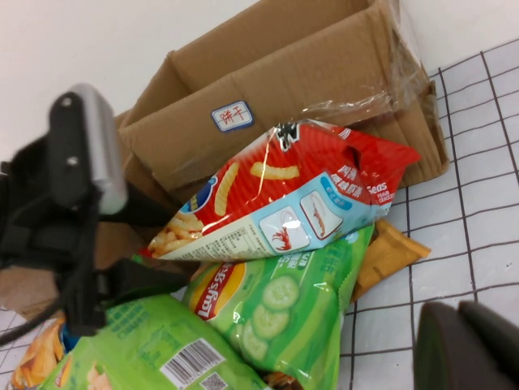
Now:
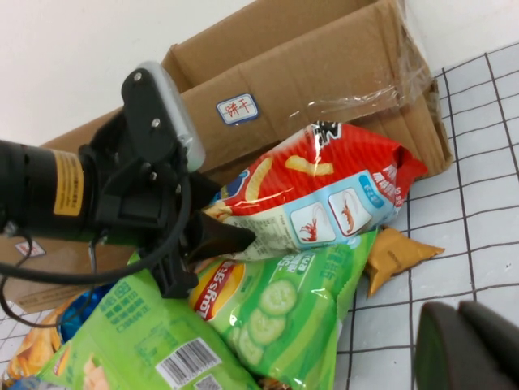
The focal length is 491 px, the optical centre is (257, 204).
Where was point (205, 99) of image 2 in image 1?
[200, 107]
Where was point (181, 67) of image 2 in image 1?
[179, 74]
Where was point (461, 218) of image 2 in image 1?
[461, 218]
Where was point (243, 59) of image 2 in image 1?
[239, 65]
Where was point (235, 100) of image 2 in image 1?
[230, 107]
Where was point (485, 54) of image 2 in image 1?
[481, 53]
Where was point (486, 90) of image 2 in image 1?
[483, 89]
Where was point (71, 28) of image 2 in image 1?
[68, 39]
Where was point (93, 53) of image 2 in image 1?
[90, 62]
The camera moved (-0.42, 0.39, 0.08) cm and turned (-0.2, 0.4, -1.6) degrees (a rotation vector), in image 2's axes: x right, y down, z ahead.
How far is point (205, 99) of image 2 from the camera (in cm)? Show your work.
In image 1: (200, 107)
Lens distortion: small
Without the rotation = (200, 107) rotated by (0.2, -0.4, 1.6) degrees = (199, 104)
Parallax in x = 199 − 205 = -6 px, too small to triangulate
Depth ≈ 45.3 cm
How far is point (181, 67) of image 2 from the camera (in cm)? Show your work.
In image 1: (179, 74)
Lens distortion: small
Without the rotation = (179, 74) rotated by (0.2, -0.4, 1.6) degrees = (179, 70)
Parallax in y = 70 − 67 = 3 px, too small to triangulate
Depth ≈ 63.1 cm
